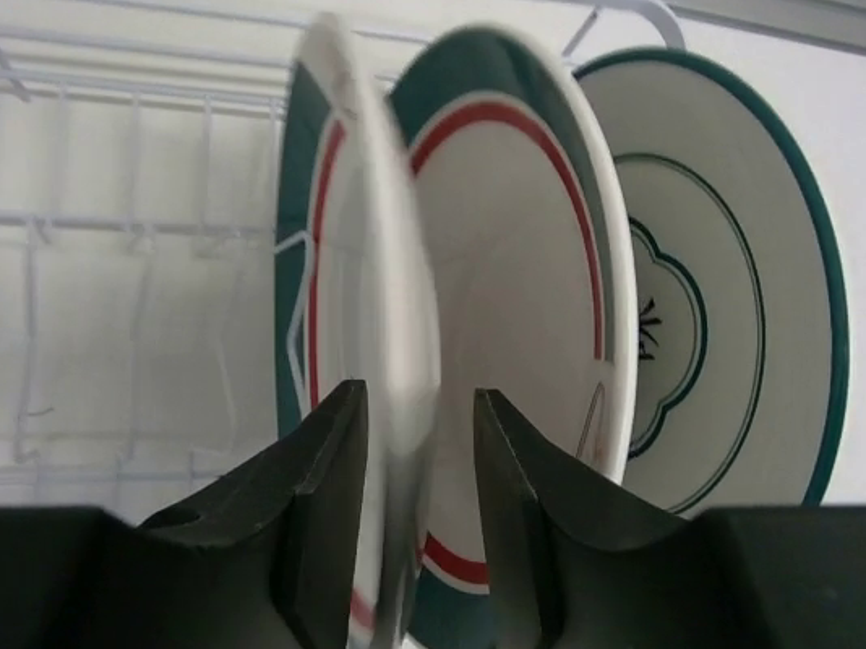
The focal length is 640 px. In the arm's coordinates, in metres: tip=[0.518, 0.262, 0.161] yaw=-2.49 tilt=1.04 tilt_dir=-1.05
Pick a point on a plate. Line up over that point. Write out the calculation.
Plate: pixel (741, 398)
Where the gripper would land: (340, 411)
Error right in the picture: about 0.098 m
Error up in the picture: about 0.002 m
Picture right, in the arm's axes = (cos(yaw), sin(yaw)) = (cos(-2.49), sin(-2.49)) = (-0.795, -0.606)
Picture up, in the arm's axes = (-sin(yaw), cos(yaw)) = (0.606, -0.795)
Move = error right * picture right + error up * picture up = 0.098 * (-0.795, -0.606) + 0.002 * (0.606, -0.795) = (-0.077, -0.061) m
New position = tip + move = (0.518, 0.262) + (-0.077, -0.061) = (0.441, 0.201) m
Distance to move = sqrt((-0.077)^2 + (-0.061)^2) = 0.098 m
Already lined up (within 0.02 m)? 0.098 >= 0.02, so no
